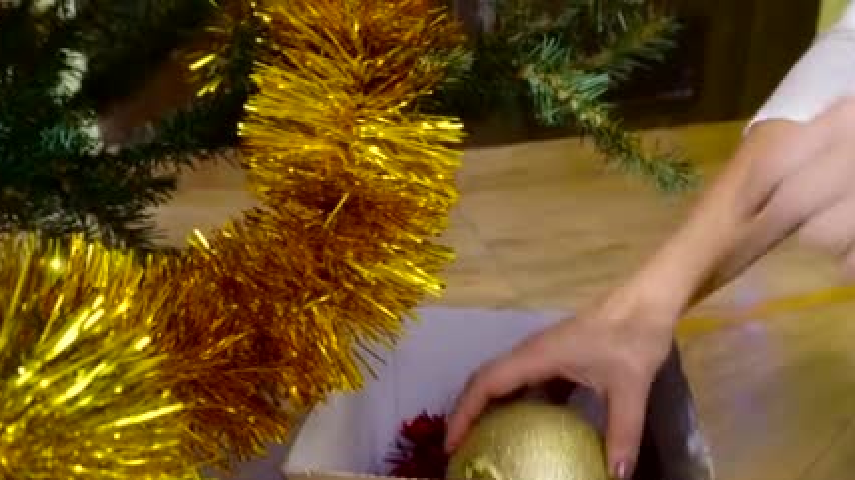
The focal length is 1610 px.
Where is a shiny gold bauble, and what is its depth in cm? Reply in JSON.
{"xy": [533, 449], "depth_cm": 106.2}
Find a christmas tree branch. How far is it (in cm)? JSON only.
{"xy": [596, 116], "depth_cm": 103.6}
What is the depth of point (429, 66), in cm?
102.2
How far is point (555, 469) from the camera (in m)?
1.055
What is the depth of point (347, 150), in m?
1.005
